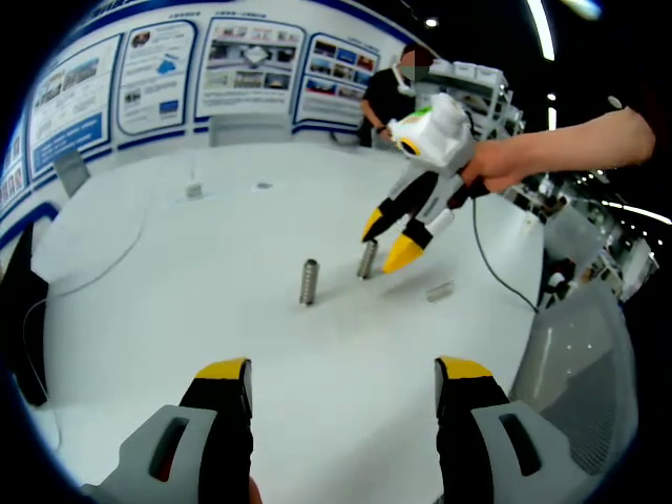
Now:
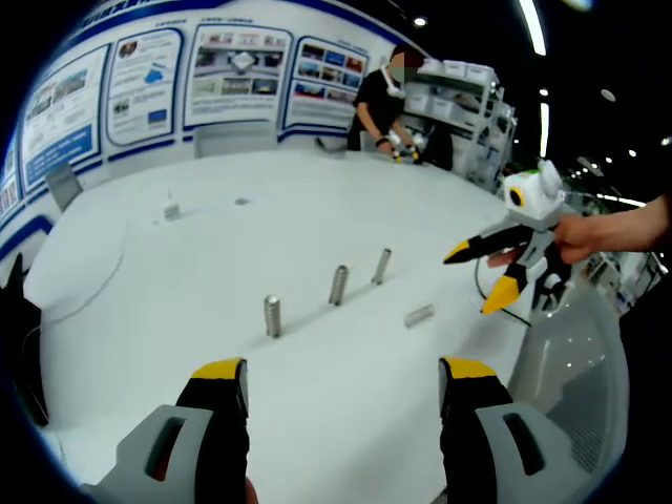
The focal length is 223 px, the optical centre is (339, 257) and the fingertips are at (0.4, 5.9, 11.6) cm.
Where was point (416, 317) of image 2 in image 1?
[437, 294]
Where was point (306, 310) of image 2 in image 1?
[336, 281]
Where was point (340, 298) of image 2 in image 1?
[368, 272]
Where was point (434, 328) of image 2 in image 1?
[453, 306]
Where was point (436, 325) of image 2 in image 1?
[454, 303]
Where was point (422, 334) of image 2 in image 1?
[442, 311]
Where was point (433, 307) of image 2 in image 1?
[452, 285]
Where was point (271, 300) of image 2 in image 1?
[312, 262]
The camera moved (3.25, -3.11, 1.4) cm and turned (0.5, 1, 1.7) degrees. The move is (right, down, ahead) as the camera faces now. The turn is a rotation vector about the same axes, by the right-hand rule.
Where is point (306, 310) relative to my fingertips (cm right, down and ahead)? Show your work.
Same point in image 1: (336, 281)
Lens distortion: small
With the camera's turn undone = (336, 281) rotated by (-0.5, -1, -1.7) degrees = (333, 283)
Shift in x = 333 − 306 = 27 px
Pixels from centre = 333 − 339 = -6 px
Depth = (focal length × move right − pixels from centre × move ahead) ÷ shift = (223 × 3.25 − (-6) × 1.4) ÷ 27 = (724.75 − (-8.4)) ÷ 27 = 733.15 ÷ 27 = 27.2 cm
Right of the camera ≈ -4.2 cm
Down from the camera ≈ 6.6 cm
From the fingertips = (right, down, depth) − fingertips = (-4.2, 6.6, 27.2) − (0.4, 5.9, 11.6) = (-4.6, 0.7, 15.6) cm
Between the fingers? no
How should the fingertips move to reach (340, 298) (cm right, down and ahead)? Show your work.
Same point in image 1: (368, 272)
Lens distortion: small
With the camera's turn undone = (368, 272) rotated by (-0.5, -1, -1.7) degrees = (365, 273)
Shift in x = 365 − 340 = 25 px
Pixels from centre = 365 − 339 = 26 px
Depth = (focal length × move right − pixels from centre × move ahead) ÷ shift = (223 × 3.25 − 26 × 1.4) ÷ 25 = (724.75 − 36.4) ÷ 25 = 688.35 ÷ 25 = 27.5 cm
Right of the camera = (x − centre x) × depth ÷ focal length = (340 − 339) × 27.5 ÷ 223 = 0.1 cm
Down from the camera = (y − centre y) × depth ÷ focal length = (298 − 257) × 27.5 ÷ 223 = 5.1 cm
From the fingertips = (right, down, depth) − fingertips = (0.1, 5.1, 27.5) − (0.4, 5.9, 11.6) = (-0.3, -0.8, 15.9) cm
Between the fingers? no
